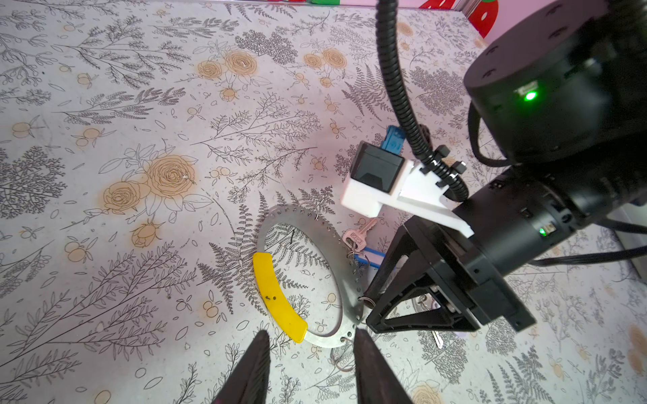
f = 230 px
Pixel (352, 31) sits 40 cm from the camera.
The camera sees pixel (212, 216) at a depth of 21 cm.
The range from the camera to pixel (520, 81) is 11 cm.
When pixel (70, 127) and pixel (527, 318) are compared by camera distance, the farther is pixel (70, 127).
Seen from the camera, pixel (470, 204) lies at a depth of 17 cm.
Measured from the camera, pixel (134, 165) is 21 cm away.
